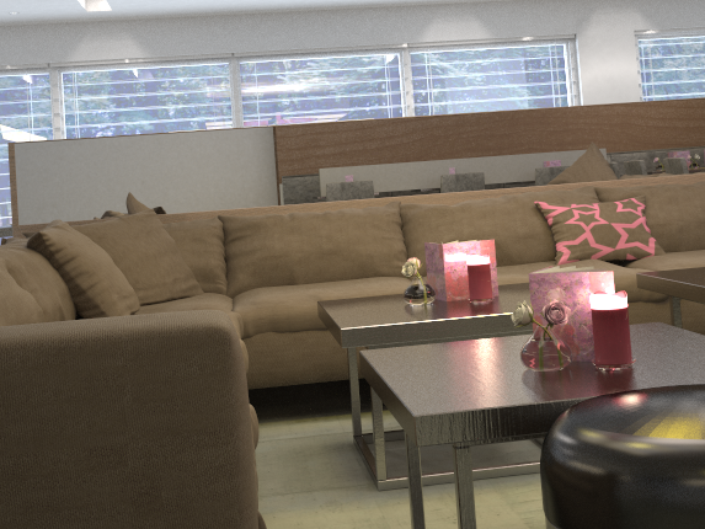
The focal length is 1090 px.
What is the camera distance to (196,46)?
10.6m

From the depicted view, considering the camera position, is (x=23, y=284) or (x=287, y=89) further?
(x=287, y=89)

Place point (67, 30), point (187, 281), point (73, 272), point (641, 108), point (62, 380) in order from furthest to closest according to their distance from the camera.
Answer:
point (67, 30)
point (641, 108)
point (187, 281)
point (73, 272)
point (62, 380)

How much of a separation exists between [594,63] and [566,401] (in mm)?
9936

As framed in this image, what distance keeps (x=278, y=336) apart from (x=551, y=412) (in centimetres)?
194

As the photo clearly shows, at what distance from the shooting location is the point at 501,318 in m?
2.70

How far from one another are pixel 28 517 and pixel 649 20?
10.9m

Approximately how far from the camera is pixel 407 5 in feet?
35.5

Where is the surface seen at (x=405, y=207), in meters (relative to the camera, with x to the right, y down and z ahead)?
(0.21, -0.22, 4.22)

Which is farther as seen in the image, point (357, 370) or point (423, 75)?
point (423, 75)

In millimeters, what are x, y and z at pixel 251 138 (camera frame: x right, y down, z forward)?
(-404, -503, 4331)

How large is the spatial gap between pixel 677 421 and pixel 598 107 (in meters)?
3.30

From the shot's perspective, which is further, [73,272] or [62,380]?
[73,272]

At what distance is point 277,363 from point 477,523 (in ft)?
4.01

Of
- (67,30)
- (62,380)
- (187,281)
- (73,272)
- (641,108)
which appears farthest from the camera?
(67,30)

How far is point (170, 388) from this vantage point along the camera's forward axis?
3.87 ft

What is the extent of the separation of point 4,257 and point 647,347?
1652 mm

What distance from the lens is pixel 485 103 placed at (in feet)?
36.6

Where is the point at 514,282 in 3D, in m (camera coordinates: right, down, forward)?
(0.54, 0.06, 3.66)

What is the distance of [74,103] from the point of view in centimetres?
1055

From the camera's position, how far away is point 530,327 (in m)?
2.71

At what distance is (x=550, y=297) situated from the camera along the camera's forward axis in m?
1.99

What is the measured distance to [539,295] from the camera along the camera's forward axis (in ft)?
6.58
